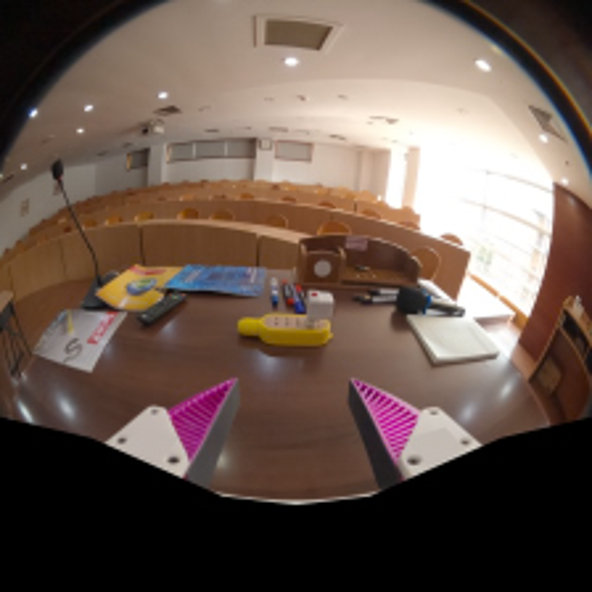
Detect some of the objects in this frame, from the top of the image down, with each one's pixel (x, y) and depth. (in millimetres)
1. wooden chair: [276, 220]; 2535 mm
2. wooden chair: [331, 228]; 2565 mm
3. wooden desk organizer: [323, 260]; 648 mm
4. wooden chair: [429, 260]; 1911 mm
5. blue brochure: [236, 281]; 658 mm
6. black microphone: [410, 299]; 575 mm
7. black remote control: [151, 315]; 428 mm
8. yellow bottle: [273, 329]; 427 mm
9. white notebook: [445, 339]; 468 mm

